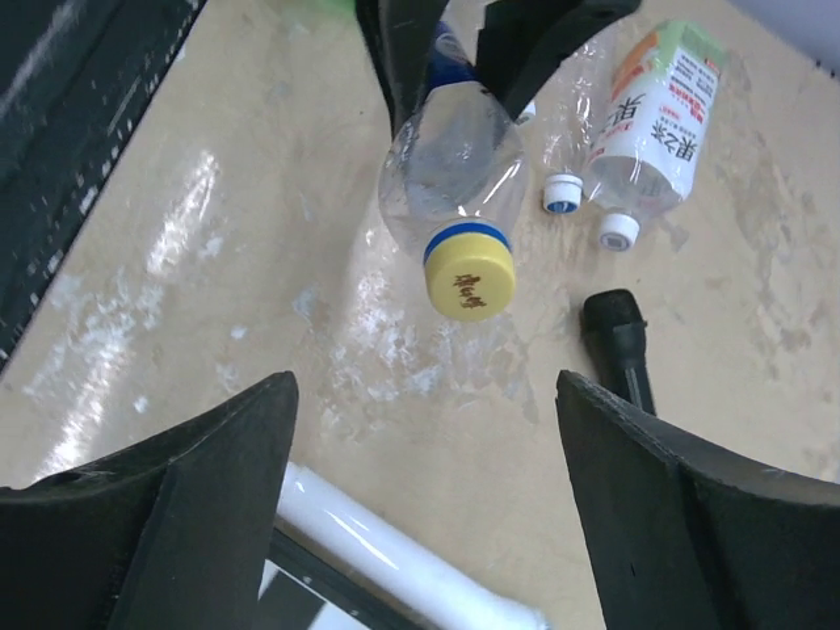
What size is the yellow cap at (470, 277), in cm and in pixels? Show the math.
Real span ≈ 3.1 cm
Edge pixels: (463, 231), (477, 321)
Span in pixels = sqrt((477 - 463)^2 + (321 - 231)^2) = 91 px
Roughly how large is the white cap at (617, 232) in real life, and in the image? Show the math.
Real span ≈ 3.1 cm
Edge pixels: (612, 250), (624, 214)
Span in pixels = sqrt((624 - 612)^2 + (250 - 214)^2) = 38 px
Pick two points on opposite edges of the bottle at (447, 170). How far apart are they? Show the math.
Real span ≈ 5.5 cm
Edge pixels: (385, 163), (526, 180)
Span in pixels = sqrt((526 - 385)^2 + (180 - 163)^2) = 142 px
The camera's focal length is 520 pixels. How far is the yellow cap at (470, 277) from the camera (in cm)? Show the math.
Depth = focal length * real span / span in pixels = 520 * 3.1 / 91 = 17.7 cm
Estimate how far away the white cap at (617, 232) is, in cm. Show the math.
Depth = focal length * real span / span in pixels = 520 * 3.1 / 38 = 42.4 cm
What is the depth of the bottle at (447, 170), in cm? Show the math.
Depth = focal length * real span / span in pixels = 520 * 5.5 / 142 = 20.1 cm
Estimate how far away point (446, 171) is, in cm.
19.1
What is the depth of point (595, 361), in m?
0.417
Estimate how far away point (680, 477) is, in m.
0.078
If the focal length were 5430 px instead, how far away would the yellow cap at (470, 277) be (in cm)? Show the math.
Depth = focal length * real span / span in pixels = 5430 * 3.1 / 91 = 185.0 cm
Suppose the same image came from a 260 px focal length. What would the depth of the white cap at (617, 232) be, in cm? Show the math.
Depth = focal length * real span / span in pixels = 260 * 3.1 / 38 = 21.2 cm
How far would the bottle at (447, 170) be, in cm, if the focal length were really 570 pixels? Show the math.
Depth = focal length * real span / span in pixels = 570 * 5.5 / 142 = 22.1 cm
